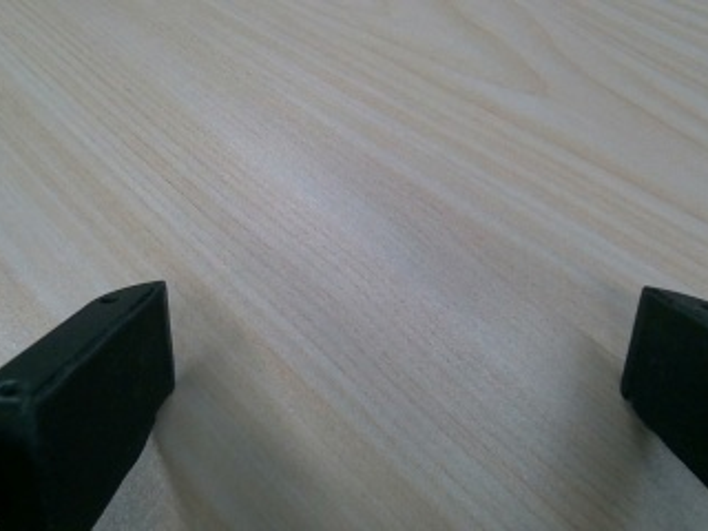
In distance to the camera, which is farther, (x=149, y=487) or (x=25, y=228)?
(x=25, y=228)

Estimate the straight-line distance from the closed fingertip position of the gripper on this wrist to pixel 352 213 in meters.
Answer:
0.02

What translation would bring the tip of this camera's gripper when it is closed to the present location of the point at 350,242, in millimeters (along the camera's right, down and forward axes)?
(-8, -12, 2)

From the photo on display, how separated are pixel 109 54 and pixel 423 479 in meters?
0.15

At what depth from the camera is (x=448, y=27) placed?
0.15 meters

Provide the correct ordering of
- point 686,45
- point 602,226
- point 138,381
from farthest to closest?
point 686,45
point 602,226
point 138,381

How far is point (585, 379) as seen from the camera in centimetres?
10.0

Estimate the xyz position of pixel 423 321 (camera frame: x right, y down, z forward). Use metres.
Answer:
(0.015, 0.012, 0.105)

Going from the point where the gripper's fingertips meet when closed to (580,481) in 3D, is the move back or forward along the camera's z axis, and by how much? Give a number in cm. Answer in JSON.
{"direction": "back", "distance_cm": 2.2}

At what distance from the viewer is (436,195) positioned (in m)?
0.12

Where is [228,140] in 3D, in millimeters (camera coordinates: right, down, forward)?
(-33, -33, 128)

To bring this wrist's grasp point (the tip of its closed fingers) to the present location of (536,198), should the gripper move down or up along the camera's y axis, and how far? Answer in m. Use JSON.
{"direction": "up", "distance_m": 0.023}

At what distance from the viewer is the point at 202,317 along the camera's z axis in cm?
10.5

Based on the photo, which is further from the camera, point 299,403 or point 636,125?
point 636,125

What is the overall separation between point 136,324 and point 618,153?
4.85 inches

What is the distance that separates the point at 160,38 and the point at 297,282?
9.5cm

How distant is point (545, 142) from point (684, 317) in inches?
2.73

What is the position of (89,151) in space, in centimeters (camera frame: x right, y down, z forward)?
(-7.0, -3.0, 12.6)

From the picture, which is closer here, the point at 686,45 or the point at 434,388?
the point at 434,388

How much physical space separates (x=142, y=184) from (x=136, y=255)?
0.068 feet

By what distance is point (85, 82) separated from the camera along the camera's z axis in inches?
5.44

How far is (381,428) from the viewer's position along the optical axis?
95 millimetres

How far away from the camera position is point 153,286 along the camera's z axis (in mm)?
79

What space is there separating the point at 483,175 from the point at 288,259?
0.178ft

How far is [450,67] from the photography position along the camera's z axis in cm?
14.2

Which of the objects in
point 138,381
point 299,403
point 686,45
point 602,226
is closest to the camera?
point 138,381

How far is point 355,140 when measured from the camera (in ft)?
0.42
